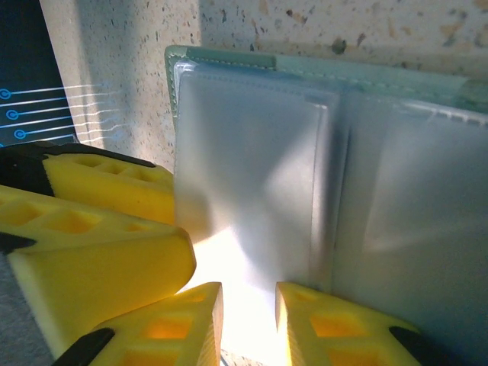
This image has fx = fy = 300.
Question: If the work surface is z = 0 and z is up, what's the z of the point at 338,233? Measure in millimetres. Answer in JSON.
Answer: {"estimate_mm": 0}

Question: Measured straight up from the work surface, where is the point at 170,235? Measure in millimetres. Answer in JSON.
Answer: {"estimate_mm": 37}

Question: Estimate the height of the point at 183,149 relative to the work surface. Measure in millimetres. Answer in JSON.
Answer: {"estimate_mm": 18}

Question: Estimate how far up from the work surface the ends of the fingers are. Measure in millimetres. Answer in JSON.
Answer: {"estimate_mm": 17}

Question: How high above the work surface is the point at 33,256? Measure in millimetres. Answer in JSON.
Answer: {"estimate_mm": 64}

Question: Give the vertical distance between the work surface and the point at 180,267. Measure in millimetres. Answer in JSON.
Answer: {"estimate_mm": 36}

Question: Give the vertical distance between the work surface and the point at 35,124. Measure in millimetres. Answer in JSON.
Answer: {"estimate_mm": 57}

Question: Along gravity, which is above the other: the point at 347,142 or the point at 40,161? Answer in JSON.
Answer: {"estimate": "point at 40,161"}

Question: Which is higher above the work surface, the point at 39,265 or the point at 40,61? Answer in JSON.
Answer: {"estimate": "point at 39,265"}

